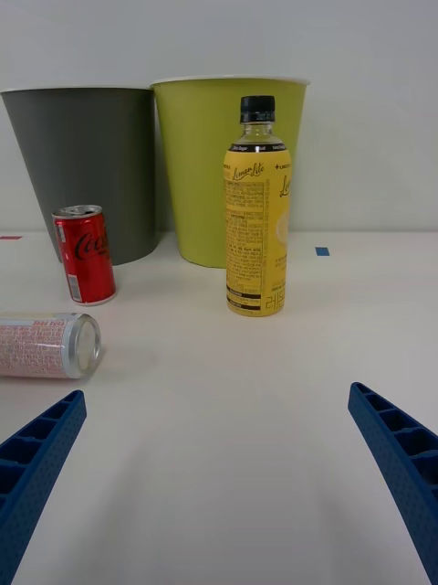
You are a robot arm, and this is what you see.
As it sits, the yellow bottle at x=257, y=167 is two hundred millimetres tall.
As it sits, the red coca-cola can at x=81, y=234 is one hundred three millimetres tall.
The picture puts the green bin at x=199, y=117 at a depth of four hundred three millimetres.
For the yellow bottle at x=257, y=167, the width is fifty-eight millimetres.
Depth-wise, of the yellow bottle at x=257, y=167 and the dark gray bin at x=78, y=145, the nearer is the yellow bottle.
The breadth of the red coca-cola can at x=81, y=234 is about forty-nine millimetres.
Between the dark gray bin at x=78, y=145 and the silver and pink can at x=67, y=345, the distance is two hundred seventy-eight millimetres.
